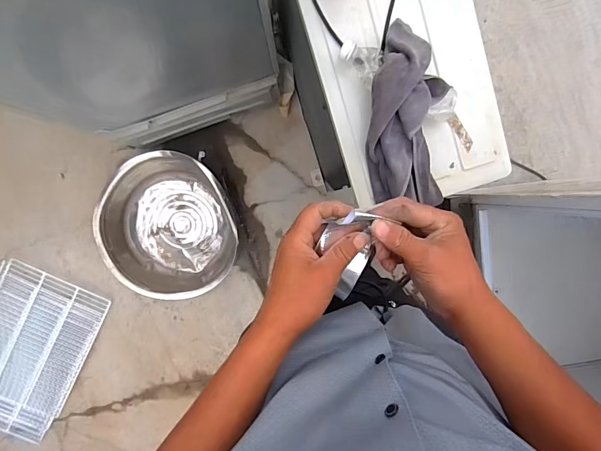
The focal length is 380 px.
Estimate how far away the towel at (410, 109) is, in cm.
64.9
